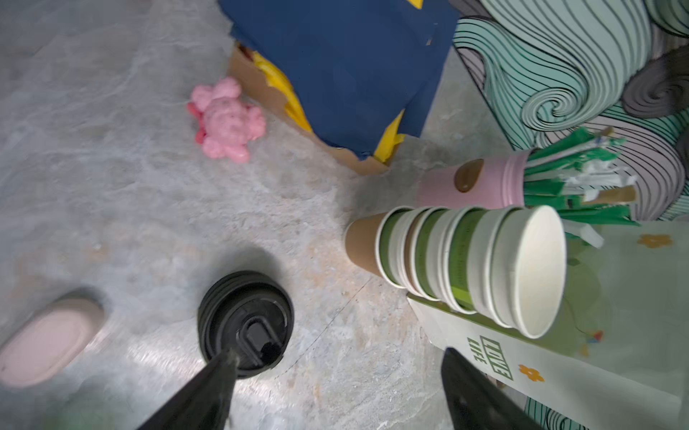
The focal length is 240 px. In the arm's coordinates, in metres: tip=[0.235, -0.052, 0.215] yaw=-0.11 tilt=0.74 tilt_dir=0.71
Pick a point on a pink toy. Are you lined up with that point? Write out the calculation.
Pink toy: at (230, 120)
Spot straight below the gripper: (248, 286)
Offset right in the picture ~ -0.017 m
Offset up in the picture ~ 0.147 m
Picture right, in the arm's axes = (cos(yaw), sin(yaw)) = (cos(-0.11), sin(-0.11)) = (0.994, -0.110)
Picture up, in the arm's axes = (-sin(yaw), cos(yaw)) = (0.110, 0.994)
Move = offset right * picture right + offset up * picture up = -0.017 * (0.994, -0.110) + 0.147 * (0.110, 0.994) = (-0.001, 0.148) m
New position = tip + move = (0.235, -0.052) + (-0.001, 0.148) = (0.234, 0.096) m
Length of the move = sqrt((-0.001)**2 + 0.148**2) = 0.148 m
Lined up (within 0.02 m)? 0.148 >= 0.02, so no
